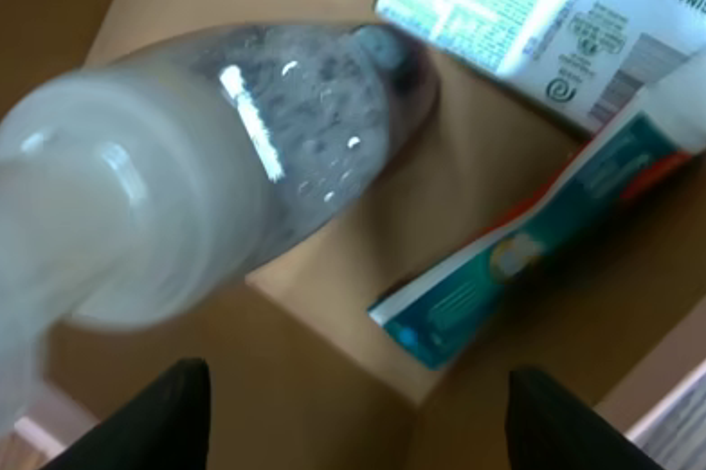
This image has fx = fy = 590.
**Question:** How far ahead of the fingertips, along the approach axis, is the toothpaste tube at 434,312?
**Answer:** 9.0cm along the approach axis.

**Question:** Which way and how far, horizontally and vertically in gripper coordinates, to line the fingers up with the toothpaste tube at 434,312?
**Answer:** You'd move 2.6cm right and 5.8cm down.

